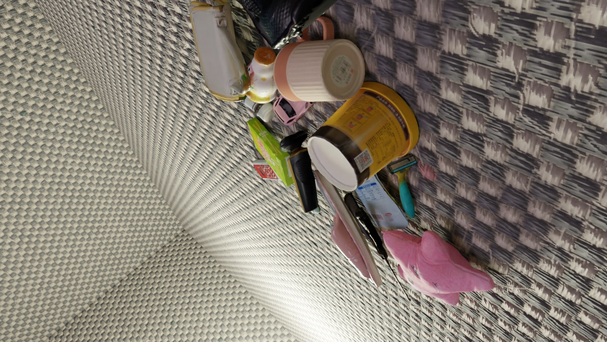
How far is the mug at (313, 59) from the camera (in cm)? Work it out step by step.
Opposite edges: (274, 62), (364, 62)
Real size parallel to the image plane: about 12.3 cm
Apparent size = 364 - 274 = 90 px
Focal length: about 440 px
Distance = focal length * real size / apparent size = 440 * 12.3 / 90 = 60.1 cm
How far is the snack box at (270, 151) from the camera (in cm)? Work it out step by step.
Opposite edges: (247, 122), (293, 182)
Real size parallel to the image plane: about 16.6 cm
Apparent size = sqrt((293 - 247)^2 + (182 - 122)^2) = 76 px
Distance = focal length * real size / apparent size = 440 * 16.6 / 76 = 96.1 cm
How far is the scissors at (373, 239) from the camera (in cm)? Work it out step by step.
Opposite edges: (345, 194), (410, 300)
Real size parallel to the image plane: about 22.8 cm
Apparent size = sqrt((410 - 345)^2 + (300 - 194)^2) = 124 px
Distance = focal length * real size / apparent size = 440 * 22.8 / 124 = 80.9 cm
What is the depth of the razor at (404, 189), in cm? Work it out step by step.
Opposite edges: (411, 153), (409, 217)
Real size parallel to the image plane: about 9.8 cm
Apparent size = sqrt((411 - 409)^2 + (217 - 153)^2) = 64 px
Distance = focal length * real size / apparent size = 440 * 9.8 / 64 = 67.4 cm
